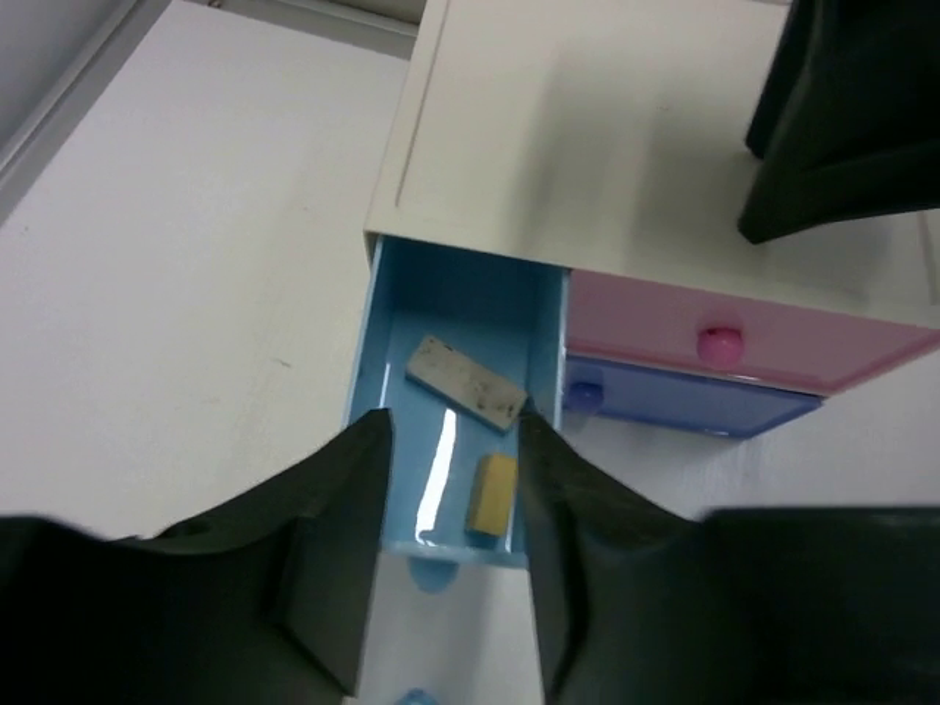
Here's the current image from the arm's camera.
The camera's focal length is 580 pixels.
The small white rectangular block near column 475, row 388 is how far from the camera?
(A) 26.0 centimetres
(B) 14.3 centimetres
A

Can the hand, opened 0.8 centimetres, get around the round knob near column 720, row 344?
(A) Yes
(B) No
B

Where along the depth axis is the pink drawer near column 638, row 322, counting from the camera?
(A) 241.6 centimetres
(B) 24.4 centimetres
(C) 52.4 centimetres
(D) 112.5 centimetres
B

